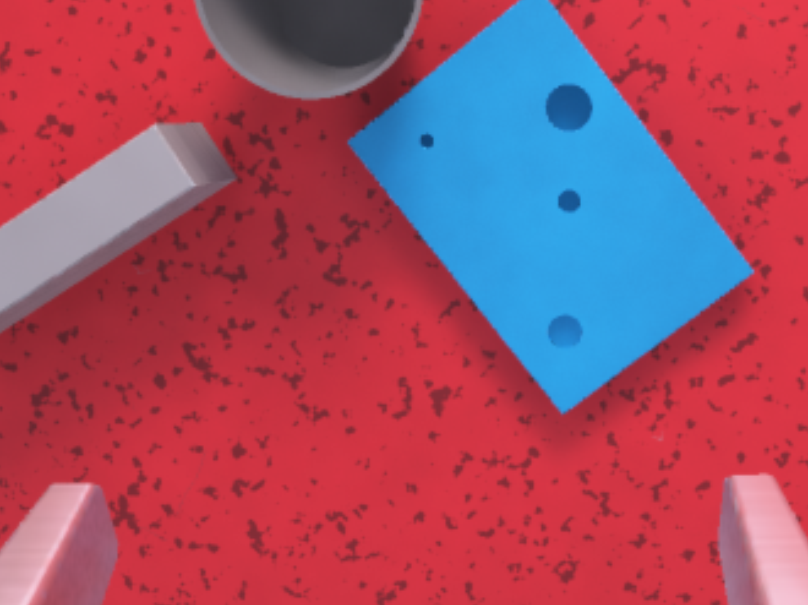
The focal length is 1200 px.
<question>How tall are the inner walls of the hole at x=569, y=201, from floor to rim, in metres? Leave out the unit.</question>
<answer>0.005</answer>
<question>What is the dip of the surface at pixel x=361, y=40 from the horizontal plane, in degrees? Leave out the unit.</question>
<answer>0</answer>
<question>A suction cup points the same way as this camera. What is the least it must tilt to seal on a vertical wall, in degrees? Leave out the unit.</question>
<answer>77</answer>
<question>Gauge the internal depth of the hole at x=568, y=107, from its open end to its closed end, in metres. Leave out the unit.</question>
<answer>0.009</answer>
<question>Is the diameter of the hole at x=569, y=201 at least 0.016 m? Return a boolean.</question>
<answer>False</answer>
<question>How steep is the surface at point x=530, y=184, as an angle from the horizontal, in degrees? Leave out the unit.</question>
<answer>0</answer>
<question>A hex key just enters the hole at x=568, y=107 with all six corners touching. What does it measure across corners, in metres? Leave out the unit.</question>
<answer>0.016</answer>
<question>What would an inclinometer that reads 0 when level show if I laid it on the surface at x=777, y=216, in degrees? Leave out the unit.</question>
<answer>0</answer>
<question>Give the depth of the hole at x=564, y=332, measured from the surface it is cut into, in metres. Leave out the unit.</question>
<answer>0.004</answer>
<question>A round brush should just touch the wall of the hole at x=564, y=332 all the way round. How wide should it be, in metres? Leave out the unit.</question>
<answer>0.012</answer>
